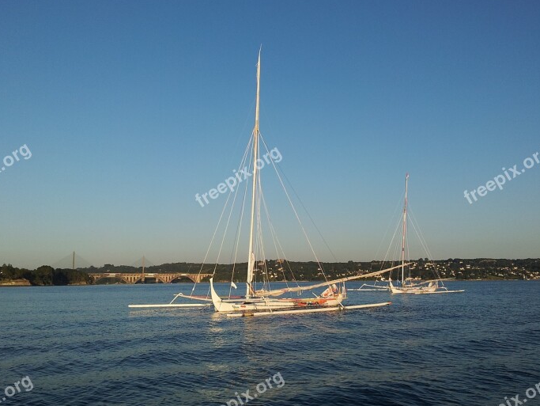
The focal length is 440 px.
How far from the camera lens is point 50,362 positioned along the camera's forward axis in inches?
1131

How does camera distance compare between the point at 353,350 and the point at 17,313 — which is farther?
the point at 17,313

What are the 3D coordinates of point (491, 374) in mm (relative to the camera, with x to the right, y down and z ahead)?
(12721, 9895, 25405)

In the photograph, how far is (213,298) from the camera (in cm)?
5152

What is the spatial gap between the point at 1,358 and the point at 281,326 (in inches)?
1016

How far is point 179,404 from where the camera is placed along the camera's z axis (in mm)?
19752

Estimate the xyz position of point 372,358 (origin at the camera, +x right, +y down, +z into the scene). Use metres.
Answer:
(7.04, 10.67, 30.13)

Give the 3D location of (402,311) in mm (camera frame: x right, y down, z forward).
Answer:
(19524, 16110, 65122)

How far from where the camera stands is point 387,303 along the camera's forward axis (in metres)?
67.9

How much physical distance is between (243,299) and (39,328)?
2311cm

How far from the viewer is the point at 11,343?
121ft

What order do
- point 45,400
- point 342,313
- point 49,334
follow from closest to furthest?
1. point 45,400
2. point 49,334
3. point 342,313

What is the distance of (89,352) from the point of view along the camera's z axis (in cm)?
3205

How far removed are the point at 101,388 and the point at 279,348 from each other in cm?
1474

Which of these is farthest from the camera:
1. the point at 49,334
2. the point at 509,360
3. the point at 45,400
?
the point at 49,334

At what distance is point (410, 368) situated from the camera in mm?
26903

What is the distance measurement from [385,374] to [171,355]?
48.5 ft

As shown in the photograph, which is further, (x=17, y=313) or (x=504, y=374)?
(x=17, y=313)

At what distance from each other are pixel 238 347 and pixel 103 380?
491 inches

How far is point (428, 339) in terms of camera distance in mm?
37989

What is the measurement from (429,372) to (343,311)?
1442 inches

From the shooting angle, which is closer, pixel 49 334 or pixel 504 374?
pixel 504 374

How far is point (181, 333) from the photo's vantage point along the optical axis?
41.0 m
